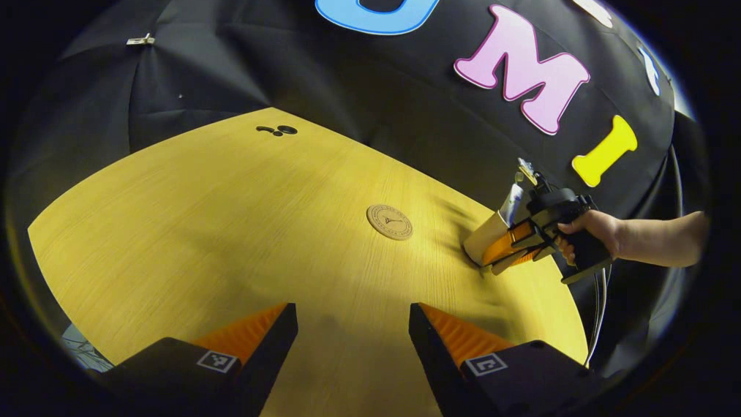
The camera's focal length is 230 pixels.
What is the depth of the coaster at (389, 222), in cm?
41.5
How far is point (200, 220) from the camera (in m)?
0.232
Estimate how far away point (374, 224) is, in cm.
37.7
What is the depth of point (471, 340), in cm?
9.2
